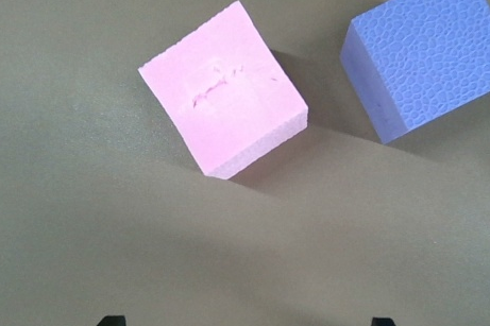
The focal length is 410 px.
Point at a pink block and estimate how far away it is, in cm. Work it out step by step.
Pixel: (234, 106)
Endpoints: (176, 125), (276, 61)
Span in the image = sqrt((276 - 176)^2 + (125 - 61)^2) = 119 px
Physical span ≈ 5.7 cm
Distance = focal length * physical span / span in the image = 410 * 5.7 / 119 = 19.6 cm
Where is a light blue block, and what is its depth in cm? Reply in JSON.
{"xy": [431, 50], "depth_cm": 19.0}
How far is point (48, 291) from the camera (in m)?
0.264
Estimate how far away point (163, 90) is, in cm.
20.0
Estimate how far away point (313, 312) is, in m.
0.252
